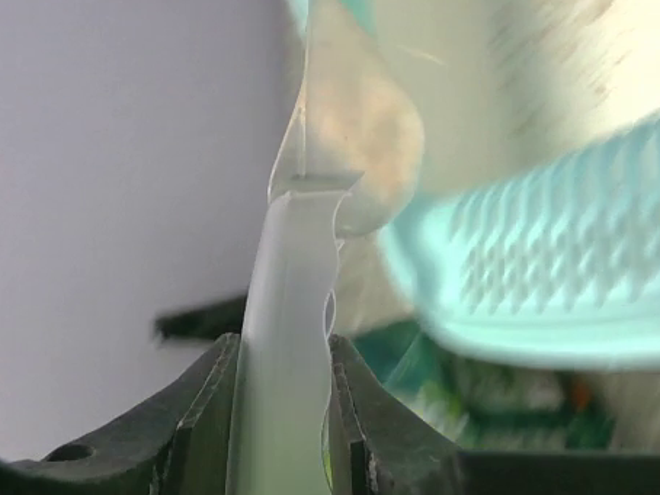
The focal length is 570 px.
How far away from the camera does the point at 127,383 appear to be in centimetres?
73.6

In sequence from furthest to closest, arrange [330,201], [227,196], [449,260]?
[227,196] > [449,260] > [330,201]

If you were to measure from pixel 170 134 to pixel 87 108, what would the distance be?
0.11m

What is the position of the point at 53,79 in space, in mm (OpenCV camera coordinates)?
(-352, -214, 719)

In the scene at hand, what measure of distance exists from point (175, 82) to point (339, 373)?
29.24 inches

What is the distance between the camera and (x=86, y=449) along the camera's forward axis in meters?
0.07

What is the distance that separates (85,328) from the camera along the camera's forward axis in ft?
2.36

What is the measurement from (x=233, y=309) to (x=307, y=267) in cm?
52.8

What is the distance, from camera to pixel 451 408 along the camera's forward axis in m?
0.32

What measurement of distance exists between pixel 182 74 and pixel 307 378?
0.73m

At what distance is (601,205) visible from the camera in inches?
8.70

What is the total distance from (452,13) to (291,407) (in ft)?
1.20

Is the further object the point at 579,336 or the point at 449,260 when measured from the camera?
the point at 449,260

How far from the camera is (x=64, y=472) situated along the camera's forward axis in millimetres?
57

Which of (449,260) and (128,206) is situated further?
(128,206)

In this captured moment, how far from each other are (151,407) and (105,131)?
2.367 ft

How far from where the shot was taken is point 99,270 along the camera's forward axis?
0.73 meters

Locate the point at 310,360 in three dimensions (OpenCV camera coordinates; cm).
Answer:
(-0.5, 2.6, 13.0)

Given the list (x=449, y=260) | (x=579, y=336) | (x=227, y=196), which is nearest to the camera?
(x=579, y=336)

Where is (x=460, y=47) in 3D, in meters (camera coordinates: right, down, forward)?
(0.090, -0.140, 0.410)

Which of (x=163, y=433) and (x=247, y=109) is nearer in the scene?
(x=163, y=433)

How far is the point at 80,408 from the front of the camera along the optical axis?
0.71 m

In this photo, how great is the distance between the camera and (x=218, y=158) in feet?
2.62
